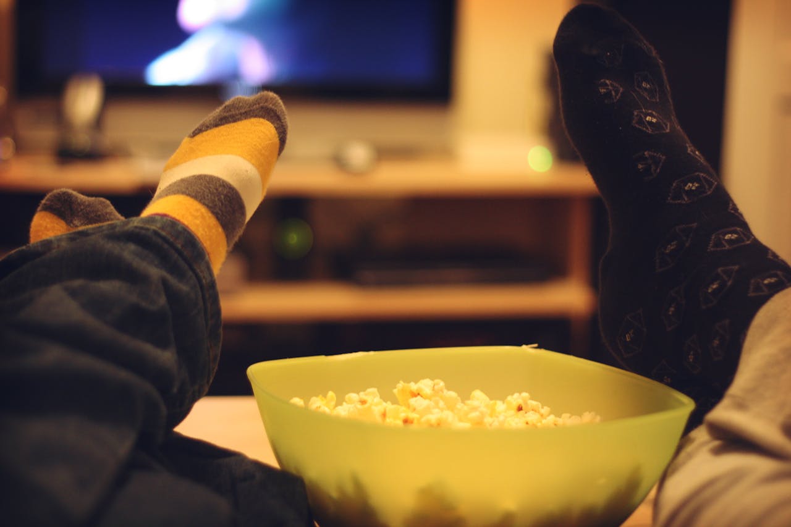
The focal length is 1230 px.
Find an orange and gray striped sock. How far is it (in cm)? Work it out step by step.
Pixel: (223, 171)
Edges: (190, 230), (270, 92)
Span in the image = √((270 − 190)² + (230 − 92)²) = 160 px
Physical span ≈ 17.0 cm
Depth = focal length × physical span ÷ span in the image = 1230 × 17.0 ÷ 160 = 130.7 cm
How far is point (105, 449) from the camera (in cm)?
97.1
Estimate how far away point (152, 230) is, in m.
1.081
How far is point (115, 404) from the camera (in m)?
0.995
